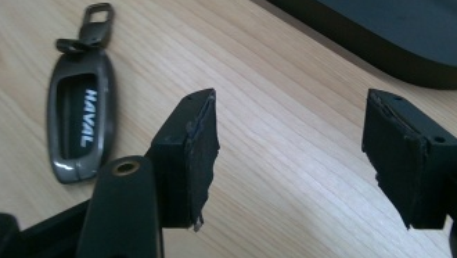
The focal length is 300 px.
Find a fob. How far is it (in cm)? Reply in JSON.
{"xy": [82, 117], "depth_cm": 18.3}
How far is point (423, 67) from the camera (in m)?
0.195
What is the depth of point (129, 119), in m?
0.194
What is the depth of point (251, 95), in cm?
20.2
